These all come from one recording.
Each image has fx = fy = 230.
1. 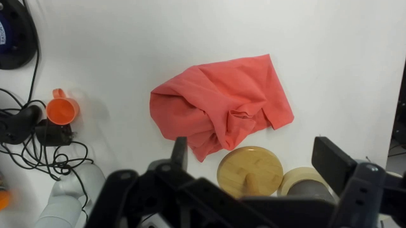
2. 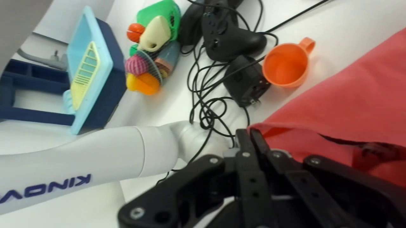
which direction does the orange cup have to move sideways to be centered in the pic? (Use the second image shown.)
left

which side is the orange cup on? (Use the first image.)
left

